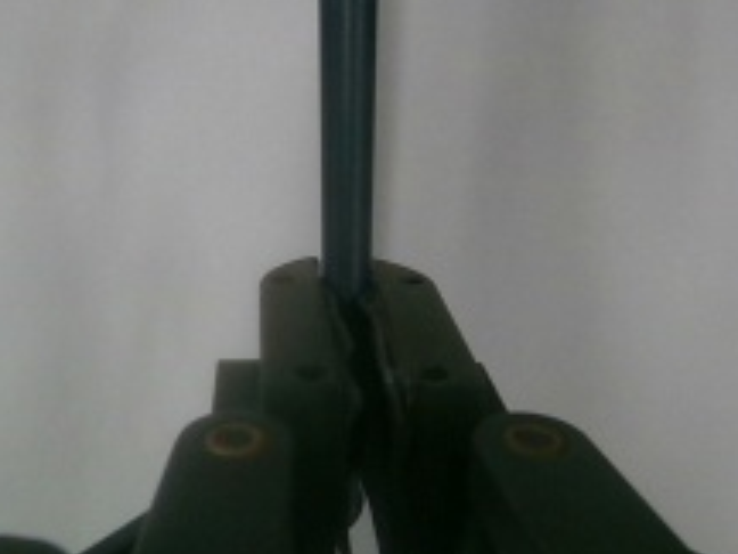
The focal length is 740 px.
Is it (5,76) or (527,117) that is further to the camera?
(527,117)

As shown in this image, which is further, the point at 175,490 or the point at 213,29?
the point at 213,29

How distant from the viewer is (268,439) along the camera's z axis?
0.07 m

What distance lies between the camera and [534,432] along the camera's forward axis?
7.6 centimetres

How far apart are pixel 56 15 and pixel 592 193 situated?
0.425ft

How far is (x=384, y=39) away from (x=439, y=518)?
0.13m

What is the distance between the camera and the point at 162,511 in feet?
0.20

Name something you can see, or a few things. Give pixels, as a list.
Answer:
- blue shaft (350, 73)

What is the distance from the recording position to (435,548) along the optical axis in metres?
0.08

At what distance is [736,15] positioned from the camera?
19.9 centimetres

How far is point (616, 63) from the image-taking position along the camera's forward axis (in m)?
0.19

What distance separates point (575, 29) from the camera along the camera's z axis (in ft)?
0.62

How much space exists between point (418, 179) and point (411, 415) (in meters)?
0.10

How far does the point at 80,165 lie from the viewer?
154 mm

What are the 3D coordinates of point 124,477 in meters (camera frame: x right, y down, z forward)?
(-0.048, 0.040, 0.142)

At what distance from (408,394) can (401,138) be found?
4.03 inches

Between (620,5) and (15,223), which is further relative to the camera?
(620,5)

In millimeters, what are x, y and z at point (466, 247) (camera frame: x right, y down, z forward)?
(21, -6, 169)
